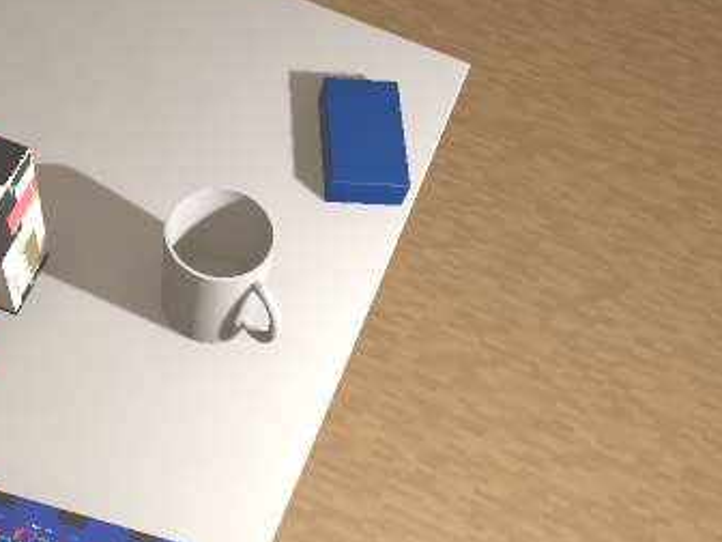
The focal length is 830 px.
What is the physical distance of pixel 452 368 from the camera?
1.68 metres

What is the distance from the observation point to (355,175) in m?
0.82

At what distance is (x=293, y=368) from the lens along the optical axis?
737 mm

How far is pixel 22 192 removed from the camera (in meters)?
0.62

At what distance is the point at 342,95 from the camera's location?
34.20 inches

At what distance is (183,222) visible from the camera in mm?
698

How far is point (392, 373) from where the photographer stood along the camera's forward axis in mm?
1642

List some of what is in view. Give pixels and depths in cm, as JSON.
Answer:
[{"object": "mug", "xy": [218, 248], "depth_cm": 75.7}]

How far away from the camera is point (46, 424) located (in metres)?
0.66
